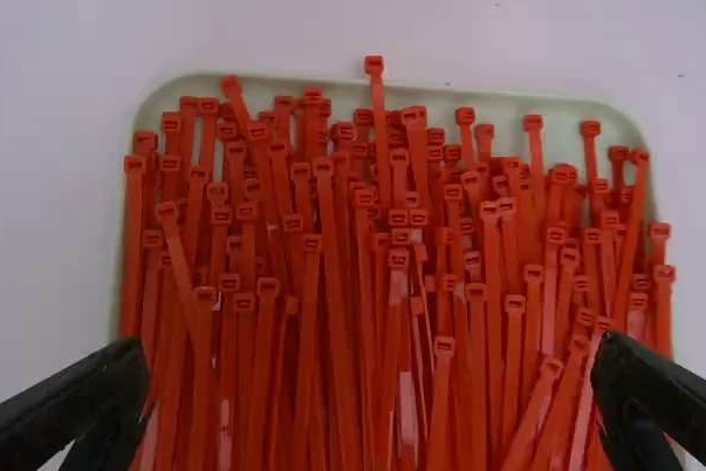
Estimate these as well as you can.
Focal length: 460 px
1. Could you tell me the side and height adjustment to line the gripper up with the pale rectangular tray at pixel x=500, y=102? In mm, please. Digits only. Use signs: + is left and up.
[-69, 10]
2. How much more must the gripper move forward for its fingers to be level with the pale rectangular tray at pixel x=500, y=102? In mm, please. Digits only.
170
